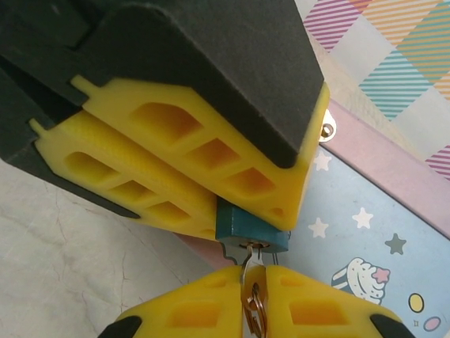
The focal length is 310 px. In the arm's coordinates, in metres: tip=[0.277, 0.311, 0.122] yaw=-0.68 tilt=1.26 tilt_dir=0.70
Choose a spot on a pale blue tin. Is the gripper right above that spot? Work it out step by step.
Pale blue tin: at (380, 244)
Where the gripper would land: (254, 282)
Offset right in the picture ≈ 0.035 m
Offset up in the picture ≈ 0.012 m
Picture right, in the arm's axes = (cos(yaw), sin(yaw)) = (cos(-0.68), sin(-0.68)) = (0.778, -0.629)
Picture up, in the arm's axes = (-sin(yaw), cos(yaw)) = (0.629, 0.778)
Move = offset right × picture right + offset up × picture up = 0.035 × (0.778, -0.629) + 0.012 × (0.629, 0.778) = (0.035, -0.013) m
Target = tip + move = (0.277, 0.311) + (0.035, -0.013) = (0.312, 0.298) m
Length of the move = √(0.035² + (-0.013)²) = 0.037 m
Lined up (within 0.02 m)? 0.037 ≥ 0.02, so no
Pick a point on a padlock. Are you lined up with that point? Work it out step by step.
Padlock: at (247, 233)
Where the gripper would land: (254, 282)
Offset right in the picture ≈ -0.013 m
Offset up in the picture ≈ 0.002 m
Picture right, in the arm's axes = (cos(yaw), sin(yaw)) = (cos(-0.68), sin(-0.68)) = (0.778, -0.629)
Picture up, in the arm's axes = (-sin(yaw), cos(yaw)) = (0.629, 0.778)
Move = offset right × picture right + offset up × picture up = -0.013 × (0.778, -0.629) + 0.002 × (0.629, 0.778) = (-0.009, 0.010) m
Target = tip + move = (0.277, 0.311) + (-0.009, 0.010) = (0.268, 0.321) m
Length of the move = √((-0.009)² + 0.010²) = 0.013 m
Lined up (within 0.02 m)? 0.013 < 0.02, so yes
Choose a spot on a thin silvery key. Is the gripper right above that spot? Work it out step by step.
Thin silvery key: at (251, 270)
Where the gripper would land: (254, 282)
Offset right in the picture ≈ -0.007 m
Offset up in the picture ≈ -0.001 m
Picture right, in the arm's axes = (cos(yaw), sin(yaw)) = (cos(-0.68), sin(-0.68)) = (0.778, -0.629)
Picture up, in the arm's axes = (-sin(yaw), cos(yaw)) = (0.629, 0.778)
Move = offset right × picture right + offset up × picture up = -0.007 × (0.778, -0.629) + (-0.001) × (0.629, 0.778) = (-0.006, 0.004) m
Target = tip + move = (0.277, 0.311) + (-0.006, 0.004) = (0.271, 0.315) m
Length of the move = √((-0.006)² + 0.004²) = 0.007 m
Lined up (within 0.02 m)? 0.007 < 0.02, so yes
